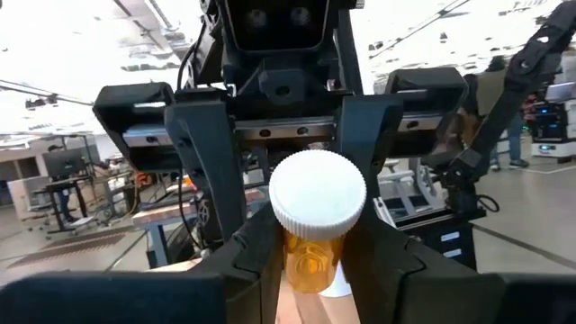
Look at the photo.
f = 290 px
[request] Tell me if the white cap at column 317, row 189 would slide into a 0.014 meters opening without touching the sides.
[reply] no
